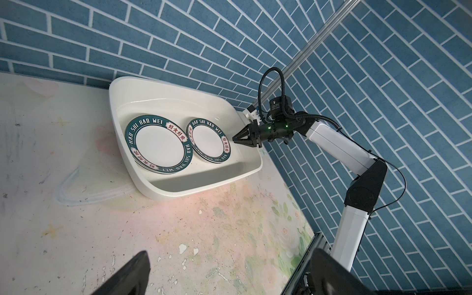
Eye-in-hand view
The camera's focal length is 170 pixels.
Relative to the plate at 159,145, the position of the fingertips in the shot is lower.
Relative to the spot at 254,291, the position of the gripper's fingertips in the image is higher.
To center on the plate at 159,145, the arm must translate left.
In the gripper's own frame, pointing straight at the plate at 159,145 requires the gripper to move down.
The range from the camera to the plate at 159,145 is 17.9 inches.
